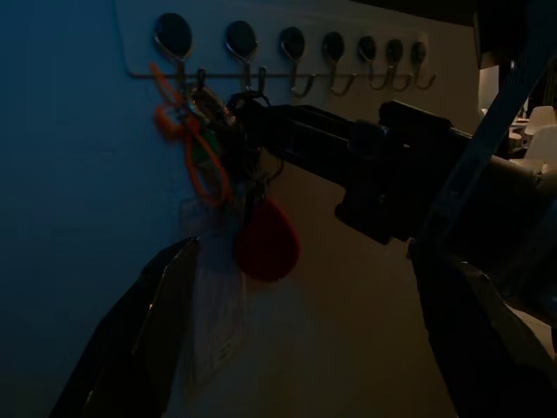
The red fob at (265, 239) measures 3.7cm across.
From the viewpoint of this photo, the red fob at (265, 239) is 19.4cm away.
